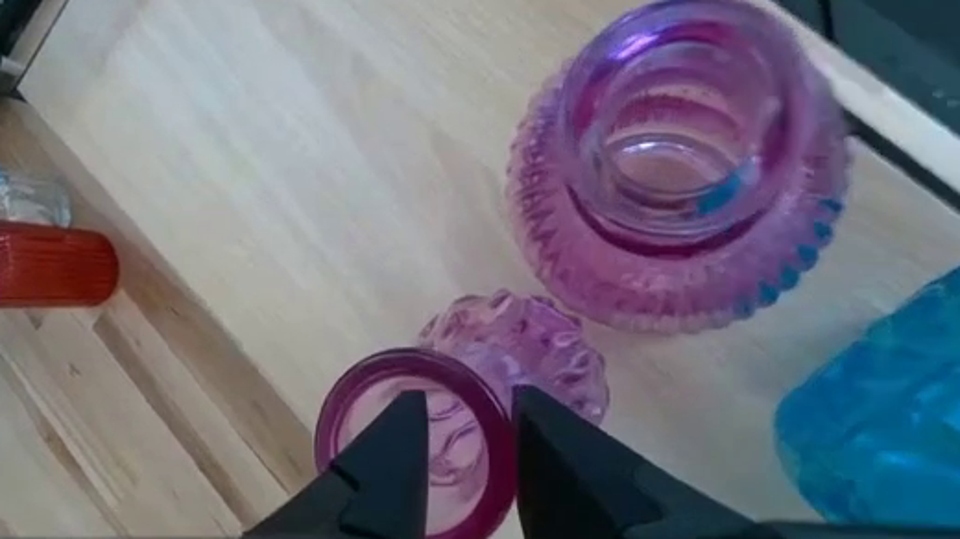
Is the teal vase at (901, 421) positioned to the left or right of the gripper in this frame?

right

